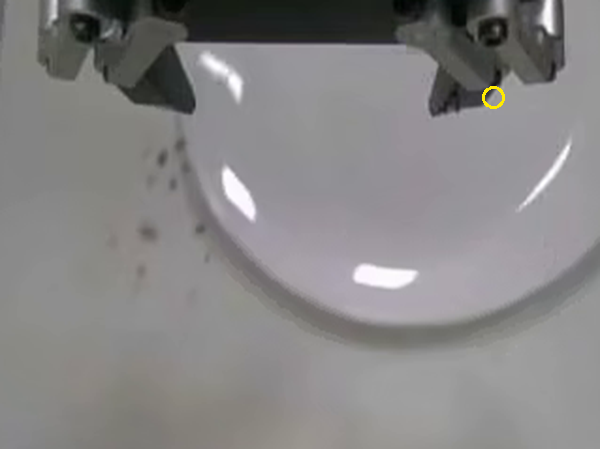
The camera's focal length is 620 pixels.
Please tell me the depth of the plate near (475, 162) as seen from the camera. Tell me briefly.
Around 40.8cm.
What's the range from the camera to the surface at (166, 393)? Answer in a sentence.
That's 47.7cm.
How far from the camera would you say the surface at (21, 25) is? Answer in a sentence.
The surface at (21, 25) sits about 50.4cm away.
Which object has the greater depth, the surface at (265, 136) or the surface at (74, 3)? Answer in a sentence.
The surface at (265, 136) sits farther back.
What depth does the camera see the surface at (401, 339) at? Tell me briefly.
Roughly 42.8cm.
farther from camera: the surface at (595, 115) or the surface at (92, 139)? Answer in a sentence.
The surface at (92, 139) is the more distant one.
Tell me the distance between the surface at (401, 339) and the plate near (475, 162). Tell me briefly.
approx 13.2cm
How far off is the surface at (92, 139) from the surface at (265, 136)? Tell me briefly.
Roughly 14.1cm.
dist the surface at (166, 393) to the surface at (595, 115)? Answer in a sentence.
My estimate is 36.5cm.
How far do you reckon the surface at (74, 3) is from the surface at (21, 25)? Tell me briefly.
Estimated: 40.2cm.
